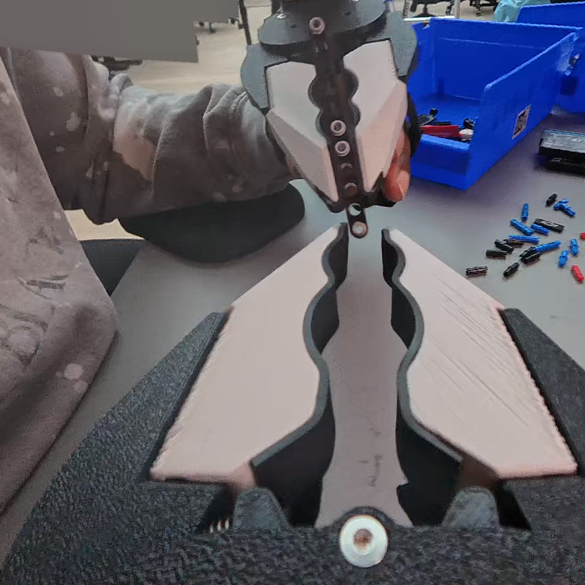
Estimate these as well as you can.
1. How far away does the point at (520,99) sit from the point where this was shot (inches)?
15.2
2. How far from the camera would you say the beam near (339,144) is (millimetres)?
162
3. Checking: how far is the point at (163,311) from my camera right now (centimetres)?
32.4
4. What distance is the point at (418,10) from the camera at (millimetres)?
3889
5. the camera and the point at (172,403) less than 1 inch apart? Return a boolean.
false
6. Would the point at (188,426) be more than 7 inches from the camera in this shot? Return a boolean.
false
